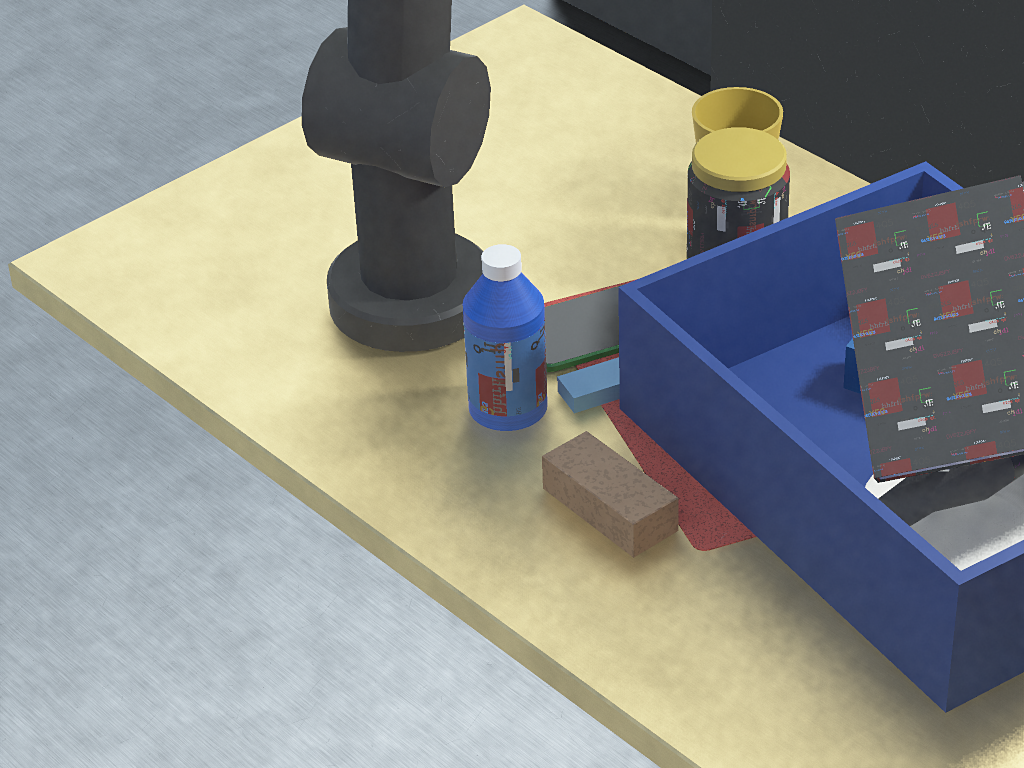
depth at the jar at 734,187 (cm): 206
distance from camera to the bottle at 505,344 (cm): 194
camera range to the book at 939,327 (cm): 183
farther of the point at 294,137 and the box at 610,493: point at 294,137
